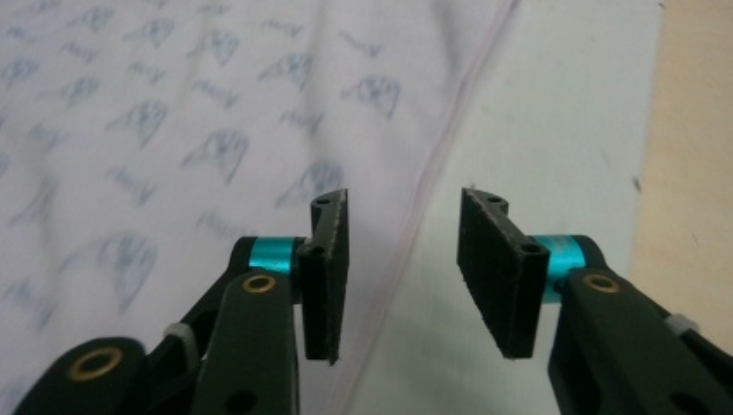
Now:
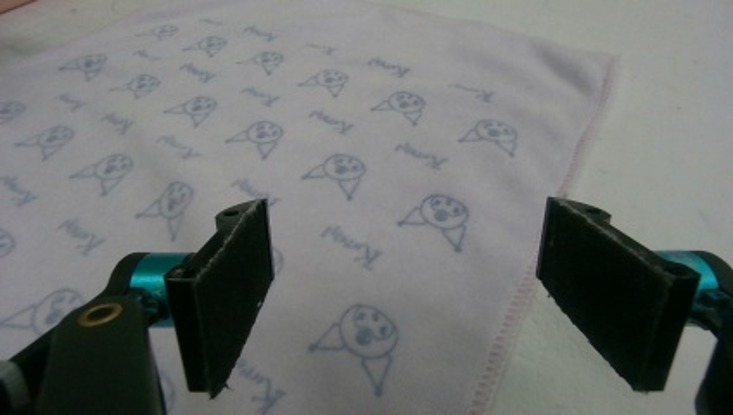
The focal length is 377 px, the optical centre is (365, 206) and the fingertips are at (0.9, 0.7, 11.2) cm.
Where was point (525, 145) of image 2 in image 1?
[409, 101]
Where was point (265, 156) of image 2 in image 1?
[146, 140]
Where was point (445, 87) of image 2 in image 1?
[334, 44]
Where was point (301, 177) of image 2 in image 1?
[181, 159]
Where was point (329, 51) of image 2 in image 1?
[221, 12]
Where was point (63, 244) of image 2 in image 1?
out of view
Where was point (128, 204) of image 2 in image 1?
[3, 209]
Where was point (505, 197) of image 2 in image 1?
[384, 160]
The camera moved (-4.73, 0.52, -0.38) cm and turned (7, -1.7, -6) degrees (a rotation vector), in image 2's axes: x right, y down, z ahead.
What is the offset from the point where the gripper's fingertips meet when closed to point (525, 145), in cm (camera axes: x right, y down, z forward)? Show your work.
Same point in image 1: (409, 101)
Lens distortion: small
With the camera's turn undone = (409, 101) rotated by (-7, 1.7, 6) degrees = (427, 154)
Shift in x = 427 - 525 = -98 px
Pixels from centre = 427 - 365 = 62 px
Depth = (focal length * move right - pixels from centre * move ahead) / shift = (377 * (-4.73) - 62 * (-0.38)) / (-98) = (-1783.21 - (-23.56)) / (-98) = -1759.65 / (-98) = 18.0 cm
Right of the camera = (x - centre x) * depth / focal length = (525 - 365) * 18.0 / 377 = 7.6 cm
Down from the camera = (y - centre y) * depth / focal length = (145 - 206) * 18.0 / 377 = -2.9 cm
From the fingertips = (right, down, depth) - fingertips = (7.6, -2.9, 18.0) - (0.9, 0.7, 11.2) = (6.7, -3.6, 6.8) cm
Between the fingers? no
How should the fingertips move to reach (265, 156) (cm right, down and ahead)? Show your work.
Same point in image 1: (146, 140)
Lens distortion: small
With the camera's turn undone = (146, 140) rotated by (-7, 1.7, 6) degrees = (170, 166)
Shift in x = 170 - 265 = -95 px
Pixels from centre = 170 - 365 = -195 px
Depth = (focal length * move right - pixels from centre * move ahead) / shift = (377 * (-4.73) - (-195) * (-0.38)) / (-95) = (-1783.21 - 74.1) / (-95) = -1857.31 / (-95) = 19.6 cm
Right of the camera = (x - centre x) * depth / focal length = (265 - 365) * 19.6 / 377 = -5.2 cm
Down from the camera = (y - centre y) * depth / focal length = (156 - 206) * 19.6 / 377 = -2.6 cm
From the fingertips = (right, down, depth) - fingertips = (-5.2, -2.6, 19.6) - (0.9, 0.7, 11.2) = (-6.1, -3.3, 8.4) cm
Between the fingers? no
